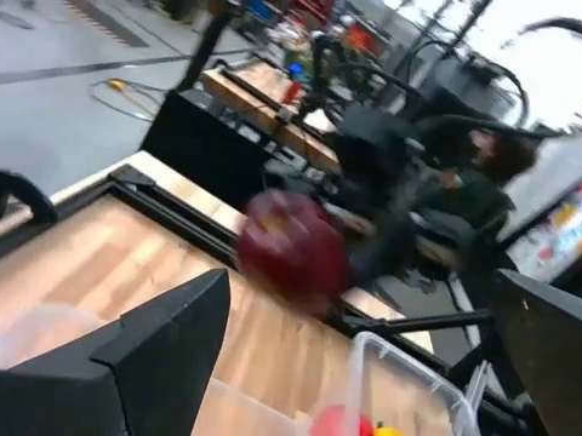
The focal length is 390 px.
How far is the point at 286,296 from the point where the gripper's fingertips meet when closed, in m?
0.16

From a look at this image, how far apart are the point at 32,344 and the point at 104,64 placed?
3.70 meters

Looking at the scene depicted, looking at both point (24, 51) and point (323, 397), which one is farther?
point (24, 51)

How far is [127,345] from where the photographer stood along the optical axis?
67 millimetres

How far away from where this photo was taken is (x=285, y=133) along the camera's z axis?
171.8 cm

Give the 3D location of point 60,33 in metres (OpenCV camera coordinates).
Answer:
(-1.891, -1.524, 3.419)

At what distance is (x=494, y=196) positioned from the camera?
2.11 m

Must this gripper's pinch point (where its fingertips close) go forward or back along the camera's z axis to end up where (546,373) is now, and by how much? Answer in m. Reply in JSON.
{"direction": "back", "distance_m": 0.029}

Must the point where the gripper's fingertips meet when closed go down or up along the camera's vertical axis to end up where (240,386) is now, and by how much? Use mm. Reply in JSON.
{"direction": "down", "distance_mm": 202}

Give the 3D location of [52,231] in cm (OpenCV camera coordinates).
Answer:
(-31.8, 1.9, 55.7)

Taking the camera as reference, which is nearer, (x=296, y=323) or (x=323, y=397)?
(x=323, y=397)

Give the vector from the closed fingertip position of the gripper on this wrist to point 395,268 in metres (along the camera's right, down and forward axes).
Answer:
(0.060, 0.018, 0.186)

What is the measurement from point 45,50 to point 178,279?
3.19 m

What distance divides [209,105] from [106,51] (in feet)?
8.18

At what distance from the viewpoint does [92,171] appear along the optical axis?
2238 millimetres

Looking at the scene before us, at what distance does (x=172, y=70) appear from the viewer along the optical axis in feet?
13.94

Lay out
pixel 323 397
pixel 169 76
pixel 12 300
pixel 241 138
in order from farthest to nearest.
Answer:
pixel 169 76, pixel 241 138, pixel 323 397, pixel 12 300

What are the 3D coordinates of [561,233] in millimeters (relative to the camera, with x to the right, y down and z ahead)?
(2266, 127, 3062)

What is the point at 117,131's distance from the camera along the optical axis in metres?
2.72

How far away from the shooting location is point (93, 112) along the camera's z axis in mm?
2759

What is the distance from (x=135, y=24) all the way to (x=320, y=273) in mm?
5321

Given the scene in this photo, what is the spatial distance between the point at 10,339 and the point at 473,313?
0.67 meters

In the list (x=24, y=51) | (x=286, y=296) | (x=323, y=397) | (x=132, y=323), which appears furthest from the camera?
(x=24, y=51)

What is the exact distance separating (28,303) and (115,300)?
0.09 m

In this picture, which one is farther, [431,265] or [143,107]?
[143,107]

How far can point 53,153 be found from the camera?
218.7cm

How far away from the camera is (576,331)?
7.0 cm
